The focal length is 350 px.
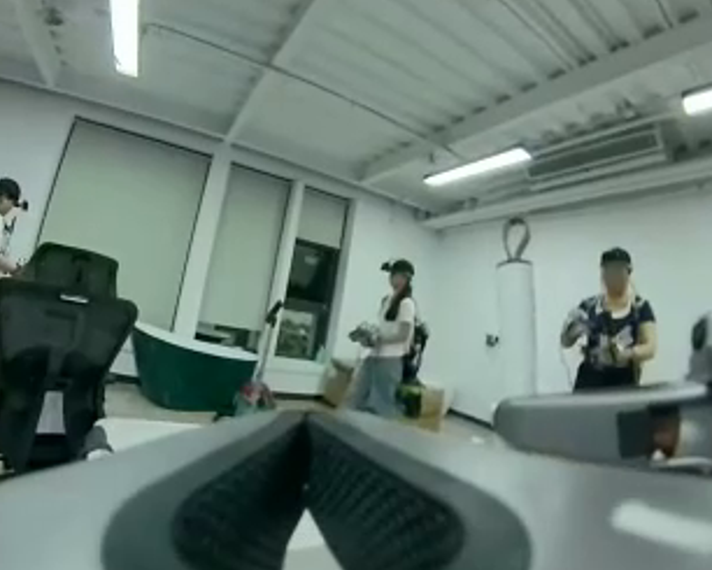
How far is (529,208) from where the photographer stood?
3.576 meters

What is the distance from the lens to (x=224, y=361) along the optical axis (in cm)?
283.9

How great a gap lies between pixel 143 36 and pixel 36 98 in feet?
5.315

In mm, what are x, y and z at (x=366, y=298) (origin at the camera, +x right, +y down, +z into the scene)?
(134, 176, 4410)

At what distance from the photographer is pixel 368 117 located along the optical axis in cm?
299.5

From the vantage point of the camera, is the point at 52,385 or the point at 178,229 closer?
the point at 52,385

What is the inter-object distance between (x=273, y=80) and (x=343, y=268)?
96.95 inches

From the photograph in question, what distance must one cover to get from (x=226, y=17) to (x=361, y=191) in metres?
2.790

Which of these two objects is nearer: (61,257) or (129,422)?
(61,257)

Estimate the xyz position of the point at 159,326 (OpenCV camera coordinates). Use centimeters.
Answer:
(-194.5, 46.7, 317.5)

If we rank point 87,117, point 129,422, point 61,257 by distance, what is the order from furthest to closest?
point 87,117, point 129,422, point 61,257

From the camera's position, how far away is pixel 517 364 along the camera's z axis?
193 millimetres

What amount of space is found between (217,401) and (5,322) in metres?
2.252

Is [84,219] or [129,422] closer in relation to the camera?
[129,422]

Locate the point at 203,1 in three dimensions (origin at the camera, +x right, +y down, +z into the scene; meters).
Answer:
(-0.896, -1.766, 1.613)

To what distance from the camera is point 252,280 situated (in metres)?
3.734

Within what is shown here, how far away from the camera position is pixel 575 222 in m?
3.424

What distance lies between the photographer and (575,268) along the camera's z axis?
339.1cm

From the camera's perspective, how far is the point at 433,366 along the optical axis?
473.3cm

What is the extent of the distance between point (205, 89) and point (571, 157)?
330.2cm

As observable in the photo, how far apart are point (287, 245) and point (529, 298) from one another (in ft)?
12.426

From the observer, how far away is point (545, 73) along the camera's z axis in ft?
6.870

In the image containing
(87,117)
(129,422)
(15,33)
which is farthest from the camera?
(87,117)
